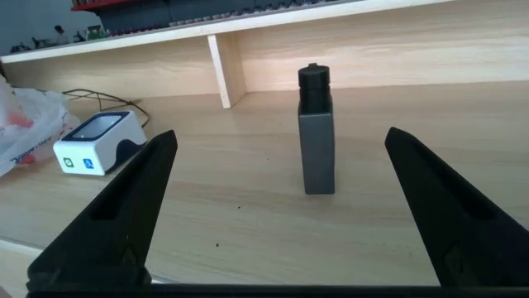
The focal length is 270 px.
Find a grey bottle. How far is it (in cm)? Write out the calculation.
Location: (316, 142)
Opposite edges: (299, 129), (333, 128)
Span in pixels = √((333 - 299)² + (129 - 128)²) = 34 px
Real span ≈ 3.2 cm
Distance from the camera = focal length × real span / span in pixels = 270 × 3.2 / 34 = 25.4 cm
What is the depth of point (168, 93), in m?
0.75
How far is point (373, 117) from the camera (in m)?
0.45
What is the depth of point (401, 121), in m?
0.42
